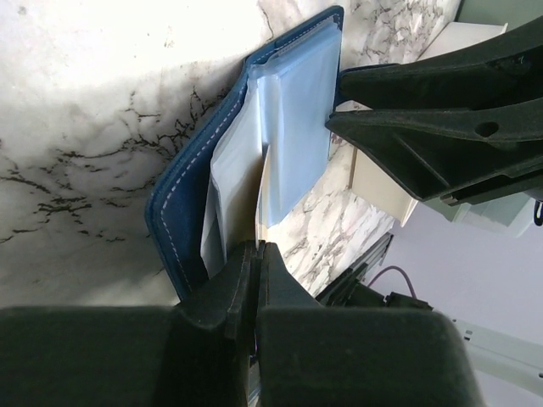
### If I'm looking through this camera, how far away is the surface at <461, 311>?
About 792 millimetres

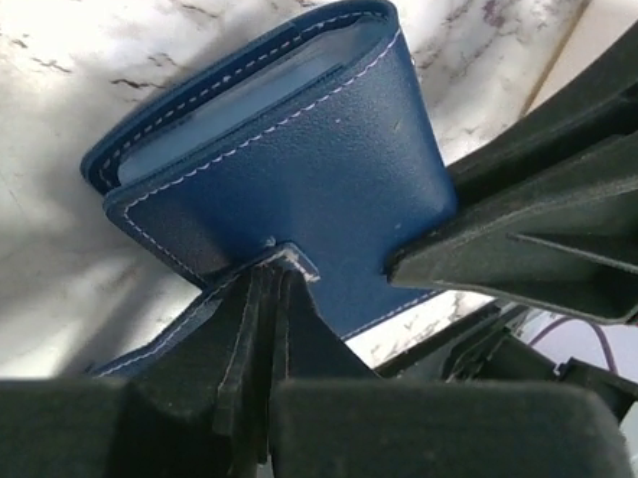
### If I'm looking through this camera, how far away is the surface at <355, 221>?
About 147 millimetres

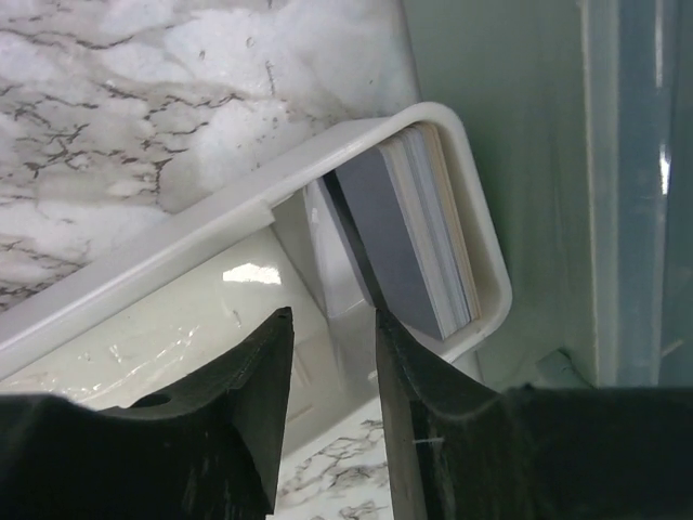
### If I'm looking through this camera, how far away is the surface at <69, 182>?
About 157 millimetres

